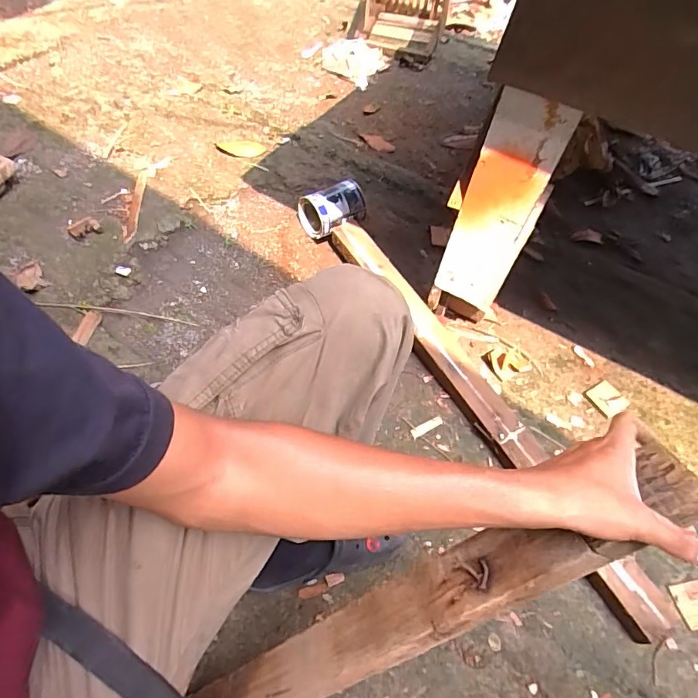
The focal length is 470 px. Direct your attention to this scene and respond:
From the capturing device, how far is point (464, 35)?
1.79 m

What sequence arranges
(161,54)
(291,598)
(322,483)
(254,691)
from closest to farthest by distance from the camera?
1. (322,483)
2. (254,691)
3. (291,598)
4. (161,54)

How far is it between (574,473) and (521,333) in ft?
2.20

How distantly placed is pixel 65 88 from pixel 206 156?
0.53 metres

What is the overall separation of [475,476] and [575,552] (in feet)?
0.40

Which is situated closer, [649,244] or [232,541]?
[232,541]

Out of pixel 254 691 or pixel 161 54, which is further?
pixel 161 54

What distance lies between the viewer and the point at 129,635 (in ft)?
1.17

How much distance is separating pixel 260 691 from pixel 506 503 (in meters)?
0.38

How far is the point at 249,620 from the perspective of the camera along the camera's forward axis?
678 millimetres

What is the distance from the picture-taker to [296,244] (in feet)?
3.59

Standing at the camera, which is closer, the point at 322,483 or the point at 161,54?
the point at 322,483

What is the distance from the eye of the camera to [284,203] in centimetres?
119.3

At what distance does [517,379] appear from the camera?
93.8cm

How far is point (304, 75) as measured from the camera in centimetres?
151.0

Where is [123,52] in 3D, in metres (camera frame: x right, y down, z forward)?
(-0.752, -0.984, 1.442)

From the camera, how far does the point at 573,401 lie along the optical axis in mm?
935

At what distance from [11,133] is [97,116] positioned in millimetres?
226

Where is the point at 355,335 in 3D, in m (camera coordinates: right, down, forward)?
(0.004, -0.013, 0.376)

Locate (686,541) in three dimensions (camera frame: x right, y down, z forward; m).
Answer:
(0.247, 0.140, 0.368)

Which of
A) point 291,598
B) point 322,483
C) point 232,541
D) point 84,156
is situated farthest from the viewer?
point 84,156

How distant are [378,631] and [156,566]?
0.771 feet

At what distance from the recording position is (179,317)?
3.110ft
